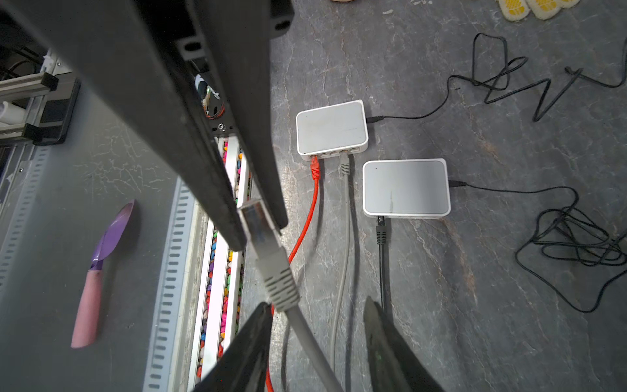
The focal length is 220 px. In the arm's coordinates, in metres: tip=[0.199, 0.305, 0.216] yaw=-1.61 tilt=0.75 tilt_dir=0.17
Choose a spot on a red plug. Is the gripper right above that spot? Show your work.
Red plug: at (315, 168)
Spot straight below the gripper: (343, 272)
Error right in the picture ≈ -0.036 m
Error up in the picture ≈ 0.135 m
Picture right, in the arm's axes = (cos(yaw), sin(yaw)) = (cos(-1.61), sin(-1.61)) = (-0.039, -0.999)
Picture up, in the arm's axes = (-sin(yaw), cos(yaw)) = (0.999, -0.039)
Move = error right * picture right + error up * picture up = -0.036 * (-0.039, -0.999) + 0.135 * (0.999, -0.039) = (0.136, 0.031) m
New position = tip + move = (0.199, 0.305) + (0.136, 0.031) = (0.335, 0.336) m
Distance to move = sqrt(0.136^2 + 0.031^2) = 0.139 m
Lined up (within 0.02 m)? 0.139 >= 0.02, so no
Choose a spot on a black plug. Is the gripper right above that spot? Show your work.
Black plug: at (381, 231)
Spot straight below the gripper: (343, 272)
Error right in the picture ≈ 0.050 m
Error up in the picture ≈ 0.048 m
Picture right, in the arm's axes = (cos(yaw), sin(yaw)) = (cos(-1.61), sin(-1.61)) = (-0.039, -0.999)
Picture up, in the arm's axes = (-sin(yaw), cos(yaw)) = (0.999, -0.039)
Move = error right * picture right + error up * picture up = 0.050 * (-0.039, -0.999) + 0.048 * (0.999, -0.039) = (0.046, -0.052) m
New position = tip + move = (0.199, 0.305) + (0.046, -0.052) = (0.245, 0.253) m
Distance to move = sqrt(0.046^2 + (-0.052)^2) = 0.069 m
Lined up (within 0.02 m)? 0.069 >= 0.02, so no
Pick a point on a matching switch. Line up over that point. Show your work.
Matching switch: at (405, 186)
Spot straight below the gripper: (343, 272)
Error right in the picture ≈ 0.083 m
Error up in the picture ≈ 0.100 m
Picture right, in the arm's axes = (cos(yaw), sin(yaw)) = (cos(-1.61), sin(-1.61)) = (-0.039, -0.999)
Picture up, in the arm's axes = (-sin(yaw), cos(yaw)) = (0.999, -0.039)
Move = error right * picture right + error up * picture up = 0.083 * (-0.039, -0.999) + 0.100 * (0.999, -0.039) = (0.097, -0.087) m
New position = tip + move = (0.199, 0.305) + (0.097, -0.087) = (0.296, 0.218) m
Distance to move = sqrt(0.097^2 + (-0.087)^2) = 0.130 m
Already lined up (within 0.02 m)? 0.130 >= 0.02, so no
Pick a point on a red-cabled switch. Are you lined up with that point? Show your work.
Red-cabled switch: at (331, 129)
Spot straight below the gripper: (343, 272)
Error right in the picture ≈ -0.010 m
Error up in the picture ≈ 0.187 m
Picture right, in the arm's axes = (cos(yaw), sin(yaw)) = (cos(-1.61), sin(-1.61)) = (-0.039, -0.999)
Picture up, in the arm's axes = (-sin(yaw), cos(yaw)) = (0.999, -0.039)
Move = error right * picture right + error up * picture up = -0.010 * (-0.039, -0.999) + 0.187 * (0.999, -0.039) = (0.187, 0.003) m
New position = tip + move = (0.199, 0.305) + (0.187, 0.003) = (0.386, 0.308) m
Distance to move = sqrt(0.187^2 + 0.003^2) = 0.187 m
Lined up (within 0.02 m)? 0.187 >= 0.02, so no
